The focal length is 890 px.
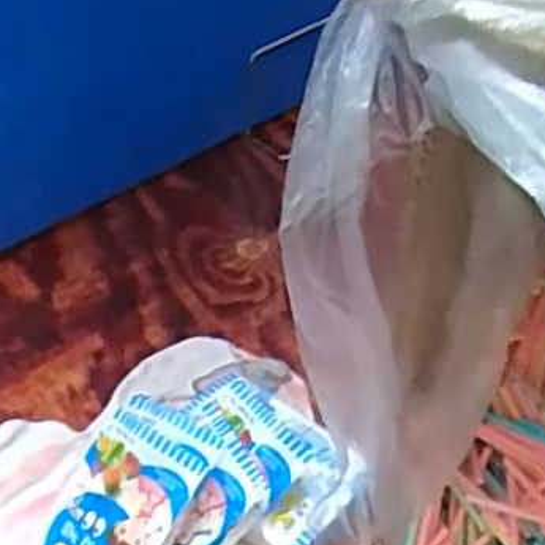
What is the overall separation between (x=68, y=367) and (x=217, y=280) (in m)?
0.120

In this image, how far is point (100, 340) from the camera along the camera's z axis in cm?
55.3

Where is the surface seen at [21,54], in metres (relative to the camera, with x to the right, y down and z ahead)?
(-0.162, -0.141, 0.566)

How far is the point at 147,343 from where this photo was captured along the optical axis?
55.1 centimetres

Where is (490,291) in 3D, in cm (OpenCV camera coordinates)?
(8.5, 0.8, 35.5)

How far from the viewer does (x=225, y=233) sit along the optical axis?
2.084 feet

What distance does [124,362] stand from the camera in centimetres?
54.2

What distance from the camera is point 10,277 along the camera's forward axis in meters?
0.592

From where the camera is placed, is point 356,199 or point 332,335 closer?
point 356,199

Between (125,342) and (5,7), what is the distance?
0.216m

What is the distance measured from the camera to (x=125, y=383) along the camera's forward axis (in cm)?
52.9

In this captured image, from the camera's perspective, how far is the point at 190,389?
0.522 meters

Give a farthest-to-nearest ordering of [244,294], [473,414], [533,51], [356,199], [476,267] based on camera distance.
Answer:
[244,294] > [473,414] > [476,267] > [356,199] > [533,51]

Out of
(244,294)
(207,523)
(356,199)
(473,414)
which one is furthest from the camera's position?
(244,294)

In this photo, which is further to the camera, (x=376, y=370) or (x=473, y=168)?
(x=376, y=370)

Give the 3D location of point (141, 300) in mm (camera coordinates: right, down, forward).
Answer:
(-87, 19, 581)

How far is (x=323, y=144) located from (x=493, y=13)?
0.348ft

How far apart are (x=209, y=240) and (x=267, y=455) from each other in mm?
224

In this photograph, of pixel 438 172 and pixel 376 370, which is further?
pixel 376 370

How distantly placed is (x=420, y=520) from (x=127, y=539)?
14.1 cm

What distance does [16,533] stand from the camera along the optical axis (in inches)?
17.93

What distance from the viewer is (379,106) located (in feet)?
0.995

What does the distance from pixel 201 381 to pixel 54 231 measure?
0.184 meters
